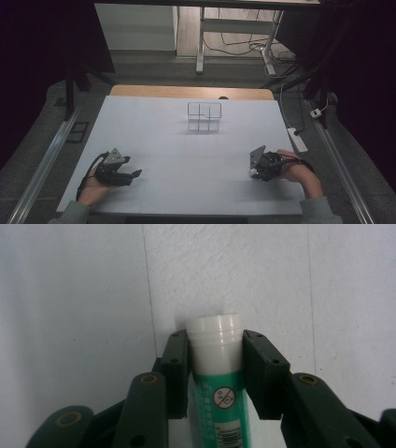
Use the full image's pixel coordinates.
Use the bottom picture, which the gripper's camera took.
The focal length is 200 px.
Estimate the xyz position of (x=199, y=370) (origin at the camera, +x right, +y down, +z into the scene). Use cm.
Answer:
(0.1, 1.5, 8.8)

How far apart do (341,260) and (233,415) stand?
0.382 ft

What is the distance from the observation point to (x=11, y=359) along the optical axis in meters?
0.106

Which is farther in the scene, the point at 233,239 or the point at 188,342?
the point at 233,239

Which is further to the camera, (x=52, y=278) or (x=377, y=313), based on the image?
(x=377, y=313)

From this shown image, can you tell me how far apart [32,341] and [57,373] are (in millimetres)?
21

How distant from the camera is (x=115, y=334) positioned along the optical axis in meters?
0.112

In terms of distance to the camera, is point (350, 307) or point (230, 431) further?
point (350, 307)

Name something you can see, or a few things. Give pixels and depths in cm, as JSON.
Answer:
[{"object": "tube", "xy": [218, 406], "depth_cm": 8.7}]

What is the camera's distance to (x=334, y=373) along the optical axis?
135mm

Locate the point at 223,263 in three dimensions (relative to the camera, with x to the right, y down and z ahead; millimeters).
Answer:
(15, -41, 116)

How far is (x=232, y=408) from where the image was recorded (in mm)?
87

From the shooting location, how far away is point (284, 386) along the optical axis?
0.074 m

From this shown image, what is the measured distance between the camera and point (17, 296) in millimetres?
103

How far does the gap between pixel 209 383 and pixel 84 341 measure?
2.86 inches

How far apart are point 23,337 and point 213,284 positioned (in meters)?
0.105

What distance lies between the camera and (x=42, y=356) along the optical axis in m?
0.108

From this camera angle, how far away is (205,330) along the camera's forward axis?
0.280 ft
